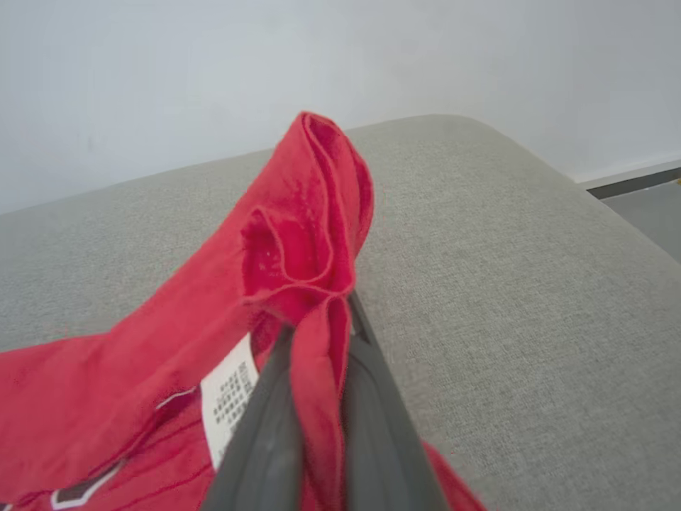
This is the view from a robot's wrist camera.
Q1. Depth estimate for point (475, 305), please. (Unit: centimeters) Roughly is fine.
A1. approximately 20 cm

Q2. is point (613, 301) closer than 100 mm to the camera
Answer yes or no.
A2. no

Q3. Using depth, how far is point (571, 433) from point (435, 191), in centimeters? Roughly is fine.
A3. approximately 20 cm

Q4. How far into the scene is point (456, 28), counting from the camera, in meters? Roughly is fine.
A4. approximately 0.49 m

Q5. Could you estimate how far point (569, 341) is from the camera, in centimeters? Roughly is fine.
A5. approximately 18 cm

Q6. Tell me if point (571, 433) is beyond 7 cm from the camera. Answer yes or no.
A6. yes

